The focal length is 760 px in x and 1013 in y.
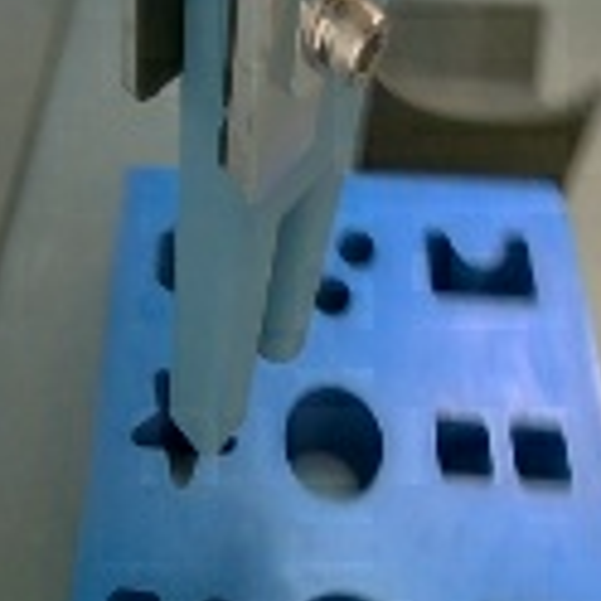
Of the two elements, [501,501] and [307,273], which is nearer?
[307,273]

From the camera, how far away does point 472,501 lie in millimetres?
338

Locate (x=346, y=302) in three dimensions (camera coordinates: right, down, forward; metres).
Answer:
(0.021, 0.001, 0.385)

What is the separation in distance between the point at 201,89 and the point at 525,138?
0.327 metres

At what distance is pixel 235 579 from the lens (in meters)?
0.311

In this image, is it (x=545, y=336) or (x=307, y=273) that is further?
(x=545, y=336)

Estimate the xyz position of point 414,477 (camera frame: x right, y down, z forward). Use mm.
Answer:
(47, 56, 340)

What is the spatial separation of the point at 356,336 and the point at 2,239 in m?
0.216

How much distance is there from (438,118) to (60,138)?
0.234m

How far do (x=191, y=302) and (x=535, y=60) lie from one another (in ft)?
1.278

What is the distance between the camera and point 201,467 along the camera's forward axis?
1.087 feet

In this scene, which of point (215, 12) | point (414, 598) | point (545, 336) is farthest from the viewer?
point (545, 336)

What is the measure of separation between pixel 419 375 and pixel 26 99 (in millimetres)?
281

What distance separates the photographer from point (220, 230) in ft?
0.545

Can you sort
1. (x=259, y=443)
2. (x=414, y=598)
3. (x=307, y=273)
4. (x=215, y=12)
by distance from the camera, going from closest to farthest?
(x=215, y=12)
(x=307, y=273)
(x=414, y=598)
(x=259, y=443)

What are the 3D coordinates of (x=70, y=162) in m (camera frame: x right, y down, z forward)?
(-0.146, -0.066, 0.467)

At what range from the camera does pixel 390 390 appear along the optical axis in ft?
1.174

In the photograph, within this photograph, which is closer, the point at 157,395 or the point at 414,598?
the point at 414,598

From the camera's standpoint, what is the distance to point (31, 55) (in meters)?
0.481

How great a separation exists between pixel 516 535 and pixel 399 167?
0.181m

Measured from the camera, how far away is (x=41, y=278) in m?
0.425

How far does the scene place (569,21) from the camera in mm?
560

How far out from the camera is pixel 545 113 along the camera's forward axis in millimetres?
432
